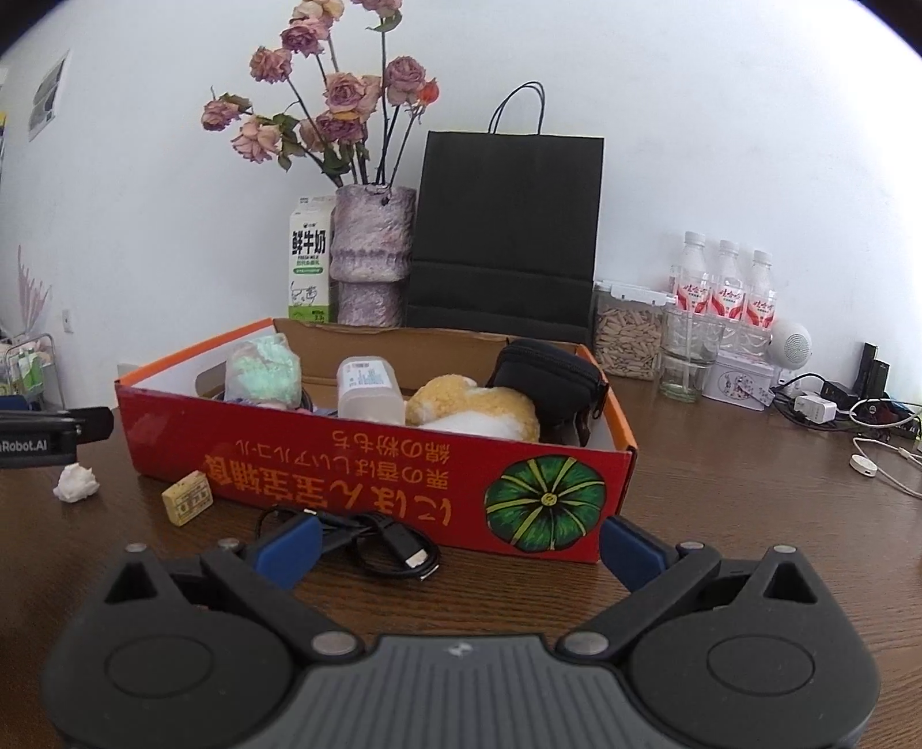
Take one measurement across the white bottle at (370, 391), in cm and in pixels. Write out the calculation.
True size ≈ 4.0 cm
Edge pixels: (337, 391), (400, 391)
Apparent size = 400 - 337 = 63 px
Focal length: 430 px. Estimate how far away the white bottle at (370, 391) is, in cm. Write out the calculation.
Depth = focal length · true size / apparent size = 430 · 4.0 / 63 = 27.3 cm
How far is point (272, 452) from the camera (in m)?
0.216
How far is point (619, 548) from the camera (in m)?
0.112
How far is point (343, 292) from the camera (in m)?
0.630
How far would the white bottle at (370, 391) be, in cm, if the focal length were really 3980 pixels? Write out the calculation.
Depth = focal length · true size / apparent size = 3980 · 4.0 / 63 = 252.7 cm
